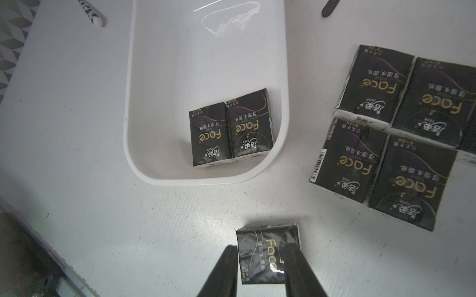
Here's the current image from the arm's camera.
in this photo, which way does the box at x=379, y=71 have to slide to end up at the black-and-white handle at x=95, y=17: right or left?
left
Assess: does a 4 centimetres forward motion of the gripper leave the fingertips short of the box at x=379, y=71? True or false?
True
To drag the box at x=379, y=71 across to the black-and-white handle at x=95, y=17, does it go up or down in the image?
up
